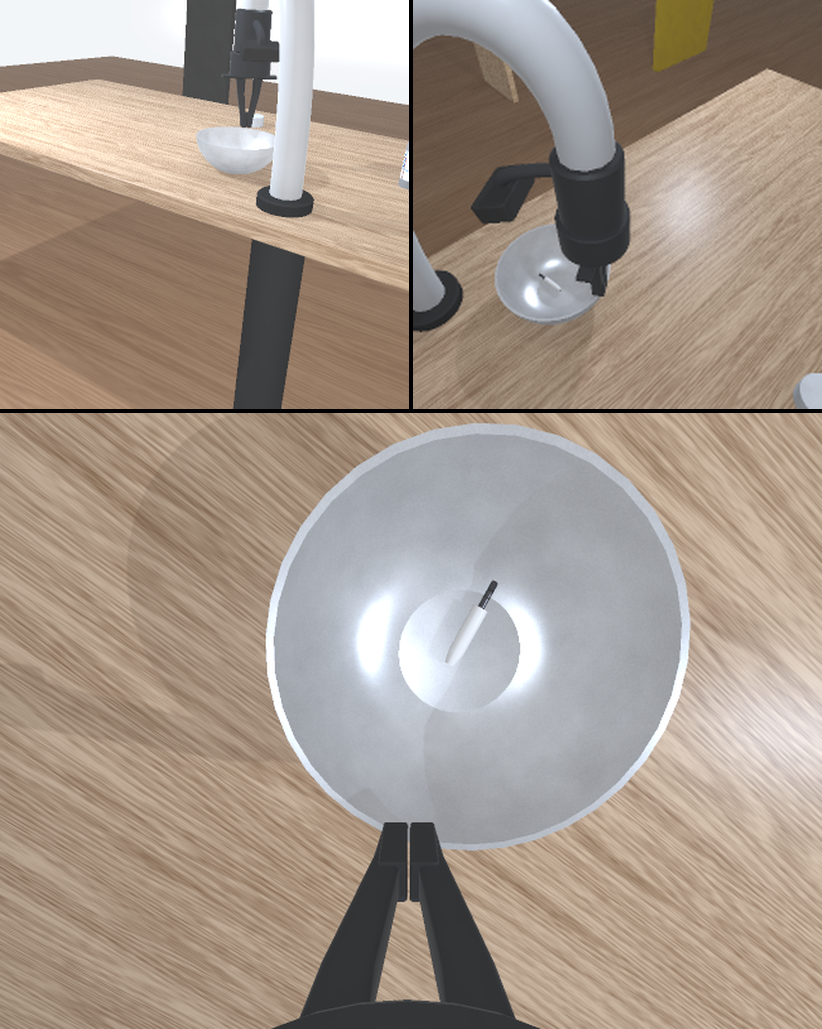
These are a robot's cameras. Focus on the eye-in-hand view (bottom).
Query: Along the approach vector, what's the offset from the TCP to the plug? A rough figure will do.
Result: 5 cm
Query: left or right of the jaws: the bowl
Result: right
Query: Up or down relative to the camera picture to get the arm pointing at the plug?
Result: up
Query: how much left or right till im lined up with the plug
A rough figure will do.
Result: 3 cm right
Query: What's the depth to the bowl? A rough figure will do.
Result: 20 cm
Query: I want to point straight at the bowl. In my camera view, up or down?
Result: up
